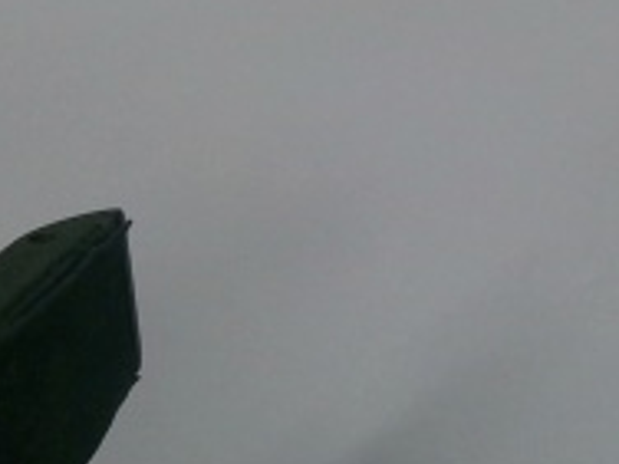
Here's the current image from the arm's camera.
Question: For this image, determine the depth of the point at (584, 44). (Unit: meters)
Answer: approx. 0.264 m

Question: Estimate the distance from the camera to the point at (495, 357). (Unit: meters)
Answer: approx. 0.170 m

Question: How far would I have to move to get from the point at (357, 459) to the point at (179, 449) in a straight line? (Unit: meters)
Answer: approx. 0.037 m

